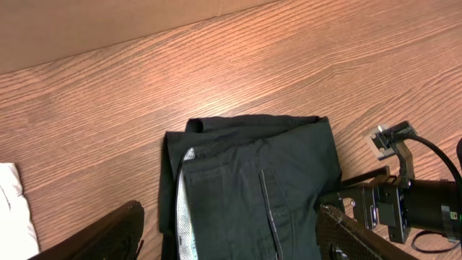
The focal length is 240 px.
To get my fingers lined up with the dark fabric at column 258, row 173, which way and how far do I move sideways? I need it in inches. Positive means left. -> -1.6
In the approach direction, what's the distance between the fingertips and the dark fabric? I need it in inches. -> 8.6
